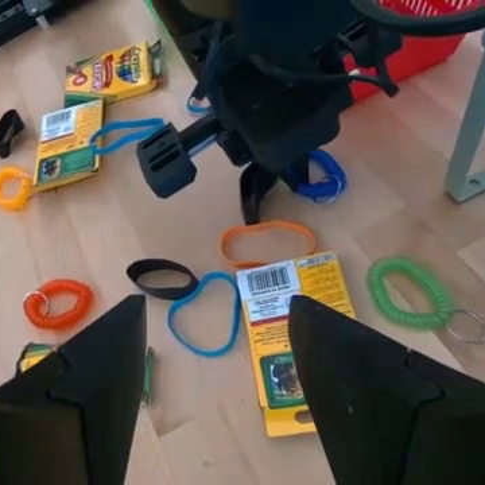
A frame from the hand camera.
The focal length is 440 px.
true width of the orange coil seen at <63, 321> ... 4.2 centimeters
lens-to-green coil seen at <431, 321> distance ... 27.4 centimeters
